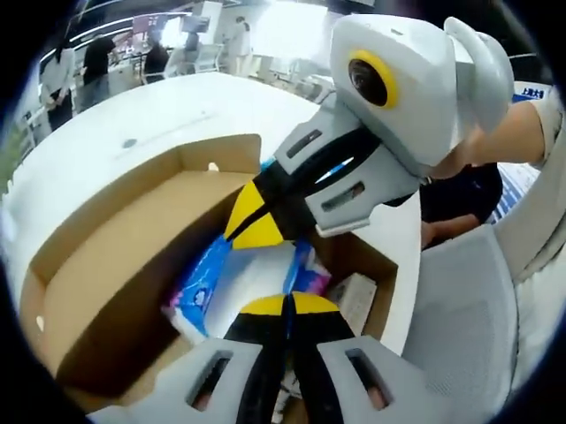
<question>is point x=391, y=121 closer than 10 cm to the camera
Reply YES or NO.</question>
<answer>YES</answer>
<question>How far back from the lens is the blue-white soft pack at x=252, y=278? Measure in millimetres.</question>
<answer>roughly 126 mm</answer>
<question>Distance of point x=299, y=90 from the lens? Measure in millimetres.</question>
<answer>roughly 2155 mm</answer>
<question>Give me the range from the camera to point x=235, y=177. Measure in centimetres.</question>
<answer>roughly 16.9 cm</answer>
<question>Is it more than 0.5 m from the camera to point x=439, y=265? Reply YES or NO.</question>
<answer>NO</answer>
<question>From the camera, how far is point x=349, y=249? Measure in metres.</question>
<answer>roughly 0.158 m</answer>
